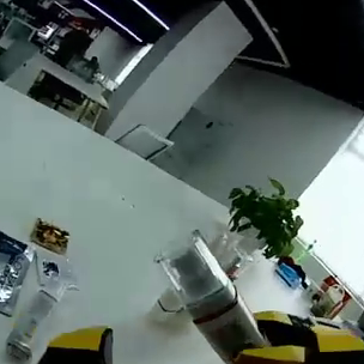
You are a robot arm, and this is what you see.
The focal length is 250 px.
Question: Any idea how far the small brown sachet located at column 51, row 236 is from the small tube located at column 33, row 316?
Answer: Approx. 0.6 feet

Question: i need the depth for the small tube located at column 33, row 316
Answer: Approx. 0.6 feet

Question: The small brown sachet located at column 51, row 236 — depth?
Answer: Approx. 1.2 feet

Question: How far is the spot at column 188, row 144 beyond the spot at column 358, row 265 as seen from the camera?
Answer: Approx. 6.4 feet

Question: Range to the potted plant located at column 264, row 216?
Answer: Approx. 3.3 feet

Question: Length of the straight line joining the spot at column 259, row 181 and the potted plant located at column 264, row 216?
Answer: Approx. 6.4 feet

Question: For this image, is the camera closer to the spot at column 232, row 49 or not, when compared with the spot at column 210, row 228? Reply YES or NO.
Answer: NO

